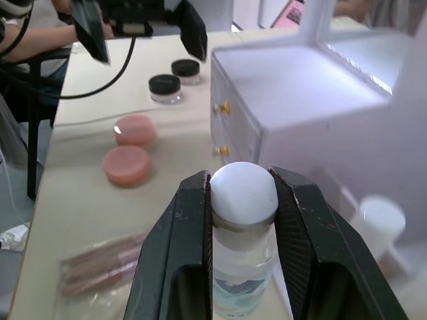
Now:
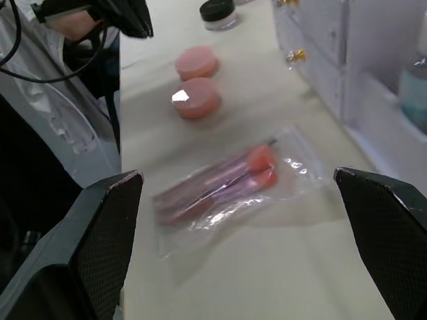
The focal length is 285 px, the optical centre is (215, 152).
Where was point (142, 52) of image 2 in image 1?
[84, 103]
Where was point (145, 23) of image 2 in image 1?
moved
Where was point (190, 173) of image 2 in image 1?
[105, 241]
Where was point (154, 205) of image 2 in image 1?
[61, 271]
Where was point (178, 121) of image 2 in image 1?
[105, 184]
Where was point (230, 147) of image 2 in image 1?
[149, 221]
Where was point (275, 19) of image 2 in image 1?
[211, 114]
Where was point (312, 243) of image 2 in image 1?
out of view
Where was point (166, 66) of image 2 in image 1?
[105, 124]
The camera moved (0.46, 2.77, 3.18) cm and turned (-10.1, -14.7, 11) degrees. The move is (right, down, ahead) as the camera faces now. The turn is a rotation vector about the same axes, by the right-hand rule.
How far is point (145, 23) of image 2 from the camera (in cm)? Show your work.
Same point in image 1: it moved, so can't triangulate
Depth by eye ≈ 22.6 cm
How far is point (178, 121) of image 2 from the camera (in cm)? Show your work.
Same point in image 1: (105, 184)
Lens distortion: small
With the camera's turn undone = (105, 184) rotated by (10.1, 14.7, -11) degrees = (186, 146)
Shift in y = 146 - 121 = 25 px
Pixels from centre = 146 - 152 = -6 px
Depth = (focal length · move down - pixels from centre · move ahead) / shift = (285 · 2.77 - (-6) · 3.18) / 25 = (789.45 - (-19.08)) / 25 = 808.53 / 25 = 32.3 cm
